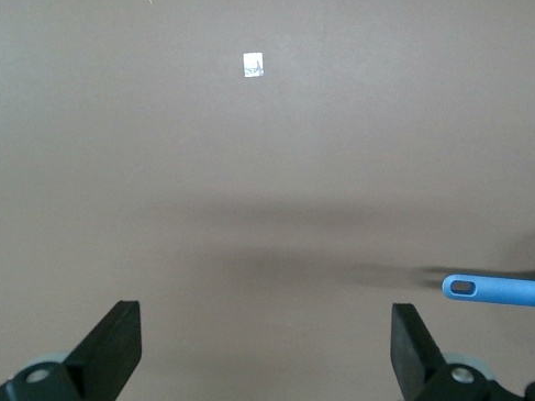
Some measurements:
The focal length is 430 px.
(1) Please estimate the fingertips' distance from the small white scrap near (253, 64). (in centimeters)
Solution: 43.1 cm
